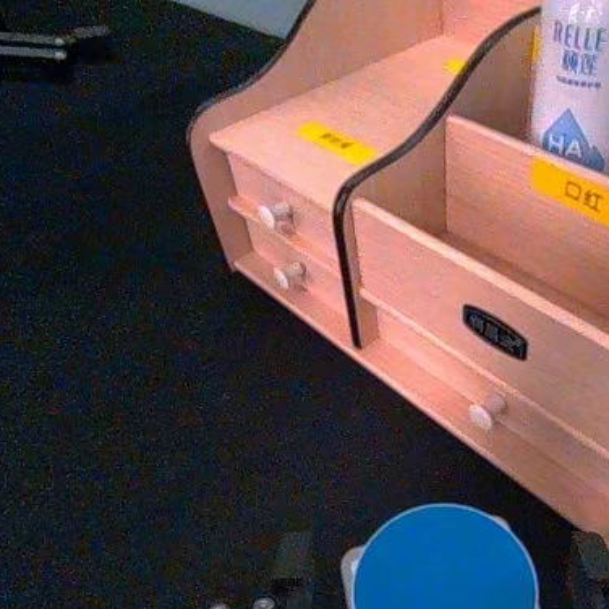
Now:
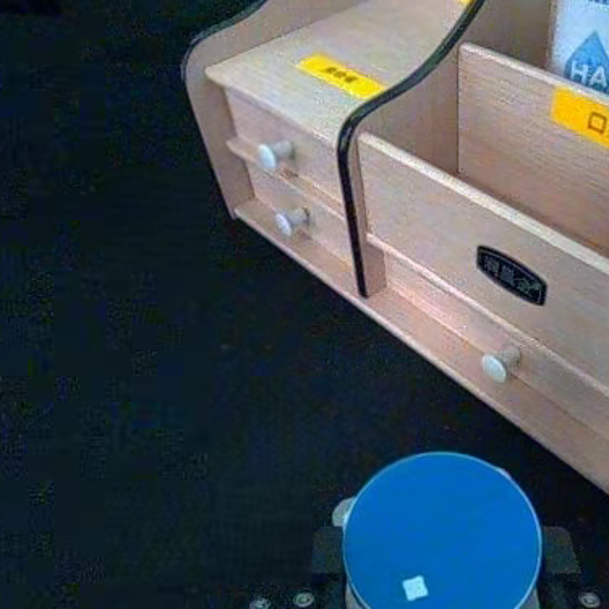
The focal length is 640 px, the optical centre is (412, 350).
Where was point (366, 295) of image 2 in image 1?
[360, 346]
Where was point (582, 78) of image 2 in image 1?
[558, 149]
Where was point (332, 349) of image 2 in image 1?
[327, 397]
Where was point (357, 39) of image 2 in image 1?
[351, 107]
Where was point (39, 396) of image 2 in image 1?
[45, 443]
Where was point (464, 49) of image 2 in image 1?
[450, 121]
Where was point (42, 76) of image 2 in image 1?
[50, 132]
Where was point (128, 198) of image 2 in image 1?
[132, 250]
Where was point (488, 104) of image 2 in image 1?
[473, 170]
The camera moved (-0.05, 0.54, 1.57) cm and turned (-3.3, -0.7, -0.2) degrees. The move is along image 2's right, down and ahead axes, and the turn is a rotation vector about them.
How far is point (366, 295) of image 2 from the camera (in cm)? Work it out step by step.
Same point in image 1: (360, 346)
Lens distortion: small
With the camera's turn undone = (360, 346) rotated by (3.3, 0.7, 0.2) degrees = (368, 309)
Disparity in y = 309 - 295 = 14 px
Pixels from centre = 309 - 350 = -41 px
Depth = (focal length * move down - pixels from centre * move ahead) / disparity = (640 * 0.54 - (-41) * 1.57) / 14 = (345.6 - (-64.37)) / 14 = 409.97 / 14 = 29.3 cm
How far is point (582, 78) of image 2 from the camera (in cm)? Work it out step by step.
Same point in image 1: (558, 149)
Lens distortion: small
With the camera's turn undone = (558, 149) rotated by (3.3, 0.7, 0.2) degrees = (570, 108)
Disparity in y = 108 - 78 = 30 px
Pixels from centre = 108 - 350 = -242 px
Depth = (focal length * move down - pixels from centre * move ahead) / disparity = (640 * 0.54 - (-242) * 1.57) / 30 = (345.6 - (-379.94)) / 30 = 725.54 / 30 = 24.2 cm
